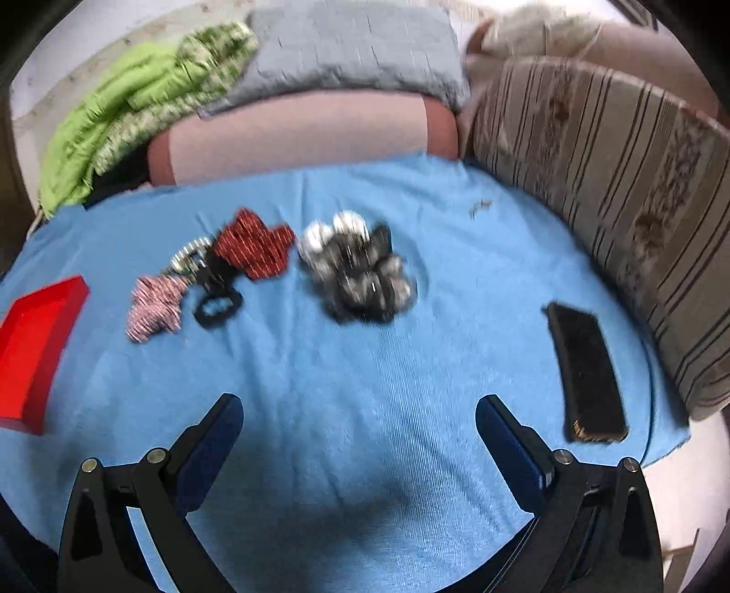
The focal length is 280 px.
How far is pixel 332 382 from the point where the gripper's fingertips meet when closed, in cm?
9.2

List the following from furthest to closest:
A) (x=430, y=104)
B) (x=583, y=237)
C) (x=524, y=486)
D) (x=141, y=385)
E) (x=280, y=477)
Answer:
(x=430, y=104) > (x=583, y=237) > (x=141, y=385) > (x=280, y=477) > (x=524, y=486)

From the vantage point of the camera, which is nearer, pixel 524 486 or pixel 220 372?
pixel 524 486

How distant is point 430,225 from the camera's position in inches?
15.02

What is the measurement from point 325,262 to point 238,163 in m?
0.478

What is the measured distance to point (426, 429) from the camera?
190 mm

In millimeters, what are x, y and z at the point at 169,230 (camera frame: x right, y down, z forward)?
(-323, -142, 378)

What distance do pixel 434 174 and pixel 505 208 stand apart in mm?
176

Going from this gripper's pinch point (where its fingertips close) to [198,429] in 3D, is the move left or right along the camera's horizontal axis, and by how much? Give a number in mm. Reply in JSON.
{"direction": "left", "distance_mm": 55}

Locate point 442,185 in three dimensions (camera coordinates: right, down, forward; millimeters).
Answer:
(159, -248, 482)

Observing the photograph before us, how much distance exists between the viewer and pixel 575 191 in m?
0.335

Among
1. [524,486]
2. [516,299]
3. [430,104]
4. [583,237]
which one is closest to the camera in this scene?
[524,486]

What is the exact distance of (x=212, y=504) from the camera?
14.0 centimetres

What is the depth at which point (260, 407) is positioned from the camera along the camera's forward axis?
19.7 cm

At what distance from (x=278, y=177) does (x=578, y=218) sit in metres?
0.579

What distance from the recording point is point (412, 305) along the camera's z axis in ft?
0.901

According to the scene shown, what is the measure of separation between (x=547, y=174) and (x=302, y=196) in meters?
0.455

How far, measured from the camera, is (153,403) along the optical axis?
7.29 inches

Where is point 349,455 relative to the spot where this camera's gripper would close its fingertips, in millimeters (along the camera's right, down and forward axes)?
(-9, 61, 47)

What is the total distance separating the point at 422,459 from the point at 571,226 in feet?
1.496

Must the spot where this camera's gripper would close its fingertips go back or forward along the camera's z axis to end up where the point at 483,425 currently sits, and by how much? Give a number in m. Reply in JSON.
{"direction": "back", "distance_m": 0.031}

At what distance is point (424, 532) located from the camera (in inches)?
5.46

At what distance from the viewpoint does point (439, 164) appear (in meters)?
0.588

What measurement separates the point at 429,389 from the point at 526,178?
49.7 centimetres

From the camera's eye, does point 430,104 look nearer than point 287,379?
No

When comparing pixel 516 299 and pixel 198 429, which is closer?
pixel 198 429

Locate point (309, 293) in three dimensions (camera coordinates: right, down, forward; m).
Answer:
(-0.052, -0.022, 0.284)
